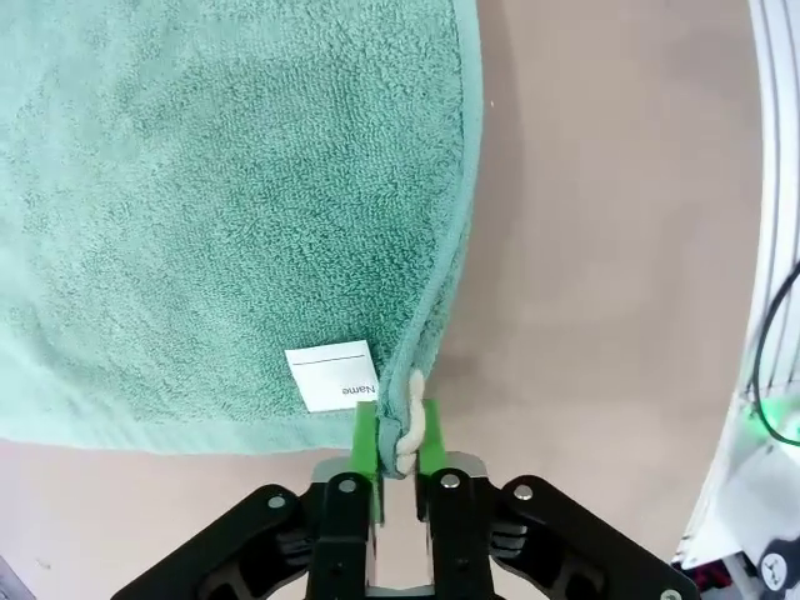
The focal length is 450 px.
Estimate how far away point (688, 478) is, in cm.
18.2
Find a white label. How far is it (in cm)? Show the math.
Location: (331, 374)
Edge pixels: (295, 383), (375, 371)
Size in the image = sqrt((375 - 295)^2 + (383 - 371)^2) = 81 px
Actual size: about 2.9 cm
Depth = focal length * actual size / size in the image = 450 * 2.9 / 81 = 16.1 cm
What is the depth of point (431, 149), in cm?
12.9
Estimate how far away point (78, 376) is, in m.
0.161
